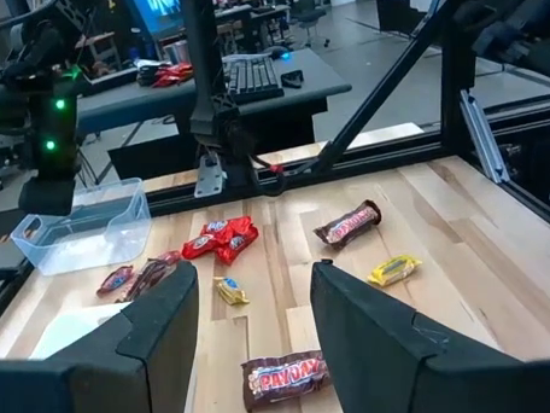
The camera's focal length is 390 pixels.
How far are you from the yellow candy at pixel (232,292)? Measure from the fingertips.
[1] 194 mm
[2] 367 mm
2
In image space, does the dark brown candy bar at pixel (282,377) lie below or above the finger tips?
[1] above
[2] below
2
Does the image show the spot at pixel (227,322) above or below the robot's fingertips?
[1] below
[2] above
1
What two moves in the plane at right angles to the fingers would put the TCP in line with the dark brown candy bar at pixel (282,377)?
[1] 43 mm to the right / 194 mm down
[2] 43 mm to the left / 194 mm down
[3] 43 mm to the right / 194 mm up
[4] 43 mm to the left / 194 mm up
1
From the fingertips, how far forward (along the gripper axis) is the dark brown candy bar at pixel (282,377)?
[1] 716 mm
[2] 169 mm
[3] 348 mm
2
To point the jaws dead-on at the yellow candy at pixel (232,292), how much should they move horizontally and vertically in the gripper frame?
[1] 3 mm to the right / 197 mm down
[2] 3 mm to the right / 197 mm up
1
